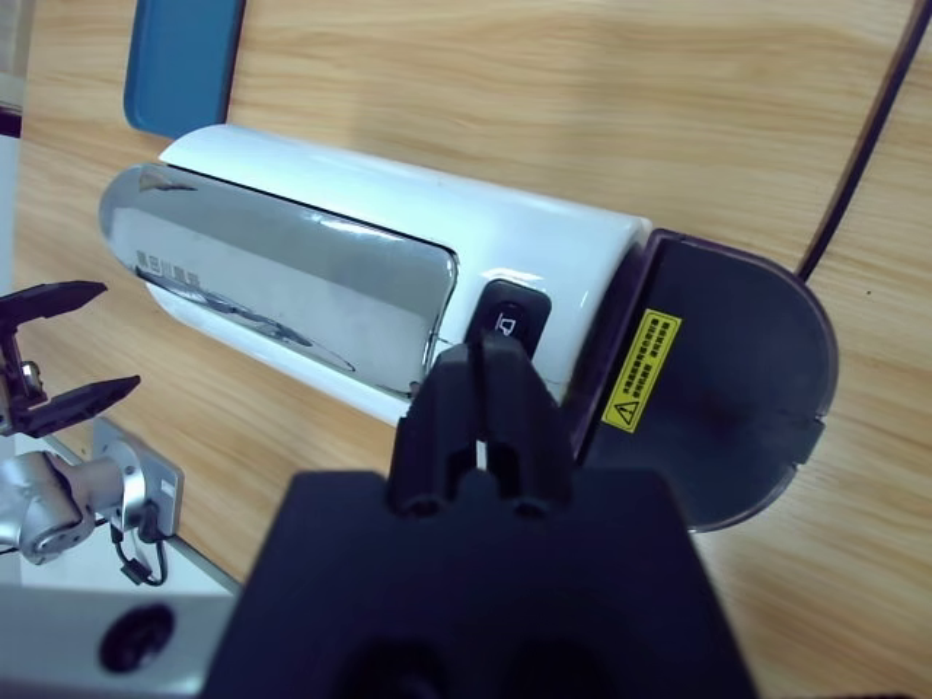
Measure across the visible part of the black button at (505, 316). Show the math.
Real span ≈ 1.9 cm
Edge pixels: (477, 307), (542, 328)
Span in the image = √((542 - 477)² + (328 - 307)²) = 68 px
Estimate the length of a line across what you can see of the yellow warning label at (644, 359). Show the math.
Real span ≈ 4.5 cm
Edge pixels: (616, 427), (664, 313)
Span in the image = √((664 - 616)² + (427 - 313)²) = 124 px
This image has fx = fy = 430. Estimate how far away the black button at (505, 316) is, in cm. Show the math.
Distance = focal length · real span / span in the image = 430 · 1.9 / 68 = 12.0 cm
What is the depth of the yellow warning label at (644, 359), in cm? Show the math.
Distance = focal length · real span / span in the image = 430 · 4.5 / 124 = 15.6 cm
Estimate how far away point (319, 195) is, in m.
0.146
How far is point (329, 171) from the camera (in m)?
0.151
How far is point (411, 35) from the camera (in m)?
0.351
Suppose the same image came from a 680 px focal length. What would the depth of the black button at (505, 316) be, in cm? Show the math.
Distance = focal length · real span / span in the image = 680 · 1.9 / 68 = 19.0 cm
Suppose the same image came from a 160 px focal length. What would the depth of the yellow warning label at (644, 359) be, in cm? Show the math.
Distance = focal length · real span / span in the image = 160 · 4.5 / 124 = 5.8 cm
